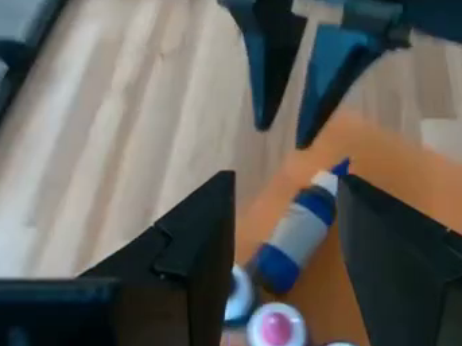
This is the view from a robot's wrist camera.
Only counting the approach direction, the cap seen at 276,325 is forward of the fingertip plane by 7 centimetres.
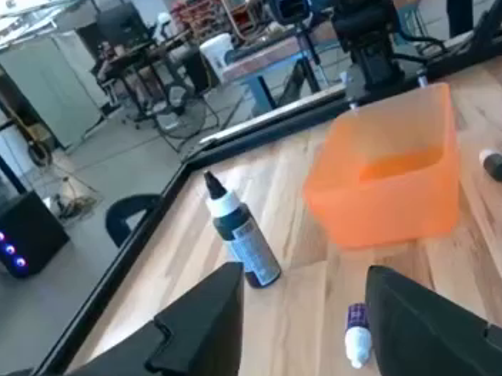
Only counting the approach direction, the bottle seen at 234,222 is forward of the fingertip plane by 28 centimetres.
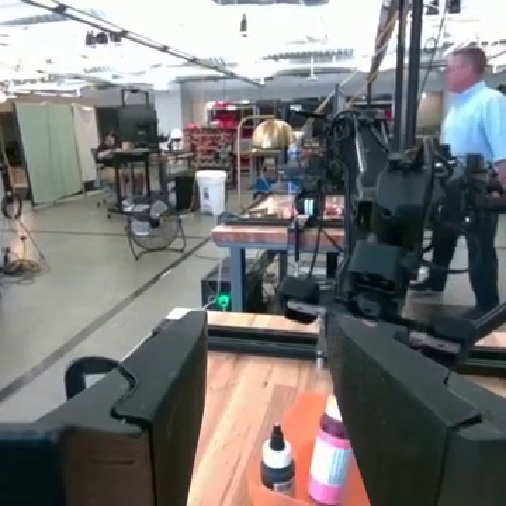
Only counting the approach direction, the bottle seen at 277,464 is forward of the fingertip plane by 24 centimetres.
